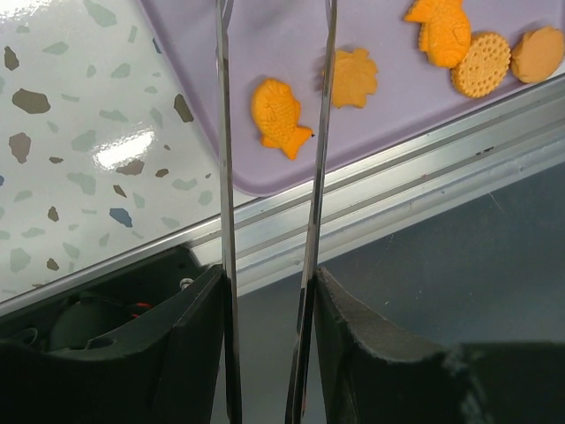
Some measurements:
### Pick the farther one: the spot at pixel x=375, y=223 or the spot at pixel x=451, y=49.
spot at pixel x=375, y=223

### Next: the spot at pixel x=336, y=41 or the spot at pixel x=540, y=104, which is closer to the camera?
spot at pixel x=336, y=41

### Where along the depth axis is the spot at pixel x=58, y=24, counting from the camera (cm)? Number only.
21.1

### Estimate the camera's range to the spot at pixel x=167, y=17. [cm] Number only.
21.9

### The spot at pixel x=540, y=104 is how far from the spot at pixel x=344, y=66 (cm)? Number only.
20.5

